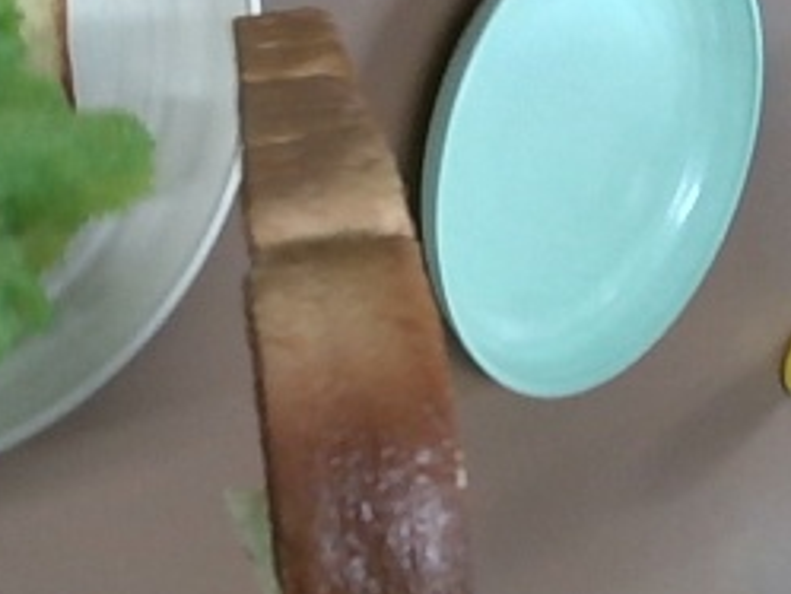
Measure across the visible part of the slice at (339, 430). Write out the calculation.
True size ≈ 2.0 cm
Edges: (263, 439), (455, 417)
Size in the image = √((455 − 263)² + (439 − 417)²) = 193 px
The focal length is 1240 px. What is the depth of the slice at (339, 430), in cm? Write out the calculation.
Distance from the camera = focal length × true size ÷ size in the image = 1240 × 2.0 ÷ 193 = 12.8 cm
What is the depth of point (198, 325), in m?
0.394
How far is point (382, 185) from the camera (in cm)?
15.0
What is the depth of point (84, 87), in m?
0.323
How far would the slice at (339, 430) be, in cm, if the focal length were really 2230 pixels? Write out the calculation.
Distance from the camera = focal length × true size ÷ size in the image = 2230 × 2.0 ÷ 193 = 23.1 cm
